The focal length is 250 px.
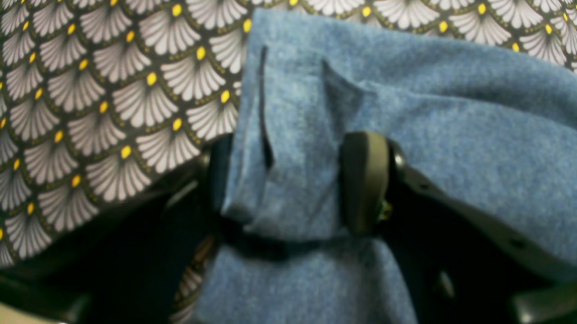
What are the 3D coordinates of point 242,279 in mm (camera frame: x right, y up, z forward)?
(-21, -47, 99)

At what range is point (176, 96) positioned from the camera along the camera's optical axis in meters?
0.131

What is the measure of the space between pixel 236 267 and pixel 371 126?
8.2 cm

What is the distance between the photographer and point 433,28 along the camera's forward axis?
0.410ft

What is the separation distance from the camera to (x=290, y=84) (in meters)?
0.105

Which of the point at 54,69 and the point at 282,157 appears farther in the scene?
the point at 54,69

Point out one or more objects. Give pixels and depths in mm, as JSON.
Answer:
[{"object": "T-shirt", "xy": [451, 113], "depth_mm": 108}]

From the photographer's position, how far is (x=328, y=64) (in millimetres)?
107

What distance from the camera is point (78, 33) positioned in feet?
0.455

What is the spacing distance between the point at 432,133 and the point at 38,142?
20.4 centimetres

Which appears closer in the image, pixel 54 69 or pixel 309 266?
pixel 309 266

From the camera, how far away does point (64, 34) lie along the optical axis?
13.9cm

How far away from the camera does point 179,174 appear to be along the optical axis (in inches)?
3.25

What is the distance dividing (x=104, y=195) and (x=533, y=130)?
0.680 ft

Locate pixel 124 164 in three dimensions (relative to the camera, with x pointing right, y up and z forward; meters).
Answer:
(-0.090, 0.000, 0.129)

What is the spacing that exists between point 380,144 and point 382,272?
52 millimetres

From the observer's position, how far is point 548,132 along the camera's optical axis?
0.339 ft
